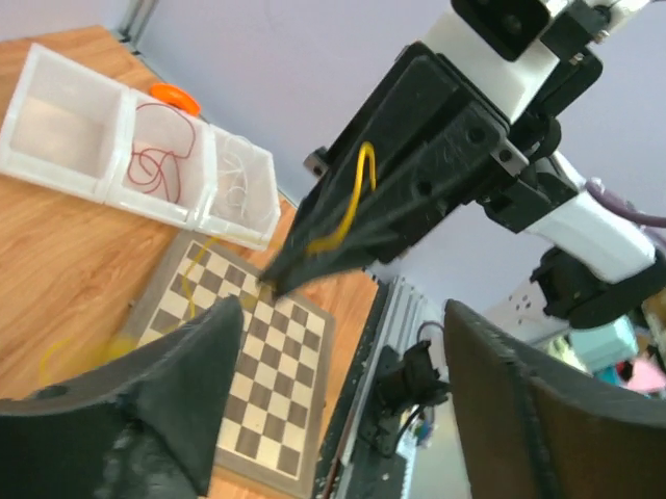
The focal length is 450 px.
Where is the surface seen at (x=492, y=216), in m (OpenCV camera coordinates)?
(0.117, -0.024, 0.327)

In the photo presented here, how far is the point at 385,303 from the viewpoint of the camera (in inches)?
36.54

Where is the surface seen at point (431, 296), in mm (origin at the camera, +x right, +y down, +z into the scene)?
(223, 107, 1012)

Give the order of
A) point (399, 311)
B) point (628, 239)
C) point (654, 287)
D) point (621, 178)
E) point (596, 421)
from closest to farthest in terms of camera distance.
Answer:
point (596, 421)
point (628, 239)
point (654, 287)
point (621, 178)
point (399, 311)

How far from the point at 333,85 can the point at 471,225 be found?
0.38m

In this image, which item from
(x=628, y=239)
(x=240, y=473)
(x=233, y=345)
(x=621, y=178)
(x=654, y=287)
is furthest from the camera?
(x=621, y=178)

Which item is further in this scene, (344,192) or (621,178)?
(621,178)

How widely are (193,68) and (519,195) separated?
0.77 metres

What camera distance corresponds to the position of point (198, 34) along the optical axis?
84.7 centimetres

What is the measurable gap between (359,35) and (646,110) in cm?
47.5

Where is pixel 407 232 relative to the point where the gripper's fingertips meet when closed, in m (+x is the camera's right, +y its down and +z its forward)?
(0.034, -0.027, 0.073)

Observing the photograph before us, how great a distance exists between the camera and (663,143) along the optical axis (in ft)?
2.30

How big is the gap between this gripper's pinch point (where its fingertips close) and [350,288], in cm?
71.6

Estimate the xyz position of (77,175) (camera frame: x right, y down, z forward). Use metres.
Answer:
(-0.311, -0.091, 0.553)

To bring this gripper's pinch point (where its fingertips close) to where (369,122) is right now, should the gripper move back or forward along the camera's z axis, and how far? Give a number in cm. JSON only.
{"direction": "forward", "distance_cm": 6.0}

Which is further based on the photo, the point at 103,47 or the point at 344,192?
the point at 103,47

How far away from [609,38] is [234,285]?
0.66 metres

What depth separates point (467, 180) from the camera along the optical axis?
216 millimetres

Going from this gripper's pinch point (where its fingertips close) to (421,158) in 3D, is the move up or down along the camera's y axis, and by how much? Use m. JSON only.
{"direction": "up", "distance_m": 0.060}

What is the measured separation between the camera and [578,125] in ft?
2.38

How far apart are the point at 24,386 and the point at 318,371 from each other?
14.25 inches

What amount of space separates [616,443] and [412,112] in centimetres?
16.9

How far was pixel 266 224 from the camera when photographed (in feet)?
2.34

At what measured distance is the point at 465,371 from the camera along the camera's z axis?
13.4cm

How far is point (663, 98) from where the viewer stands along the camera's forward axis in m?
0.67

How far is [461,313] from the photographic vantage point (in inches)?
5.41

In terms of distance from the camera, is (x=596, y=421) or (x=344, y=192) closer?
(x=596, y=421)
